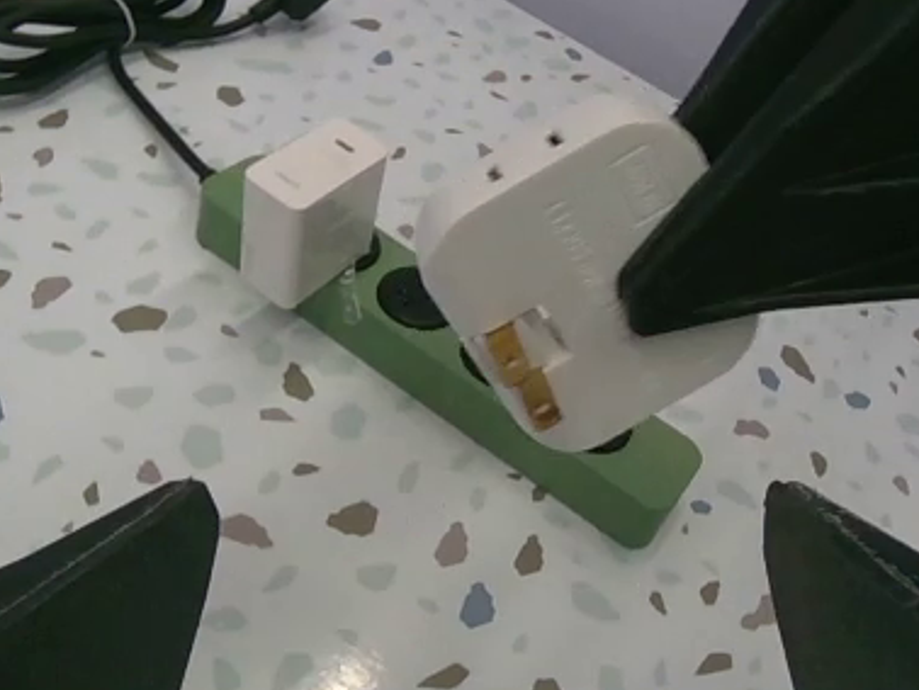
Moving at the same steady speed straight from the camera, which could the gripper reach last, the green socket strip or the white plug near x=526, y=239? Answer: the green socket strip
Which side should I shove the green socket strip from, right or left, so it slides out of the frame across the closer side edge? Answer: left
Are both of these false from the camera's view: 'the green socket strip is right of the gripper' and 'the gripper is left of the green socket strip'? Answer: no
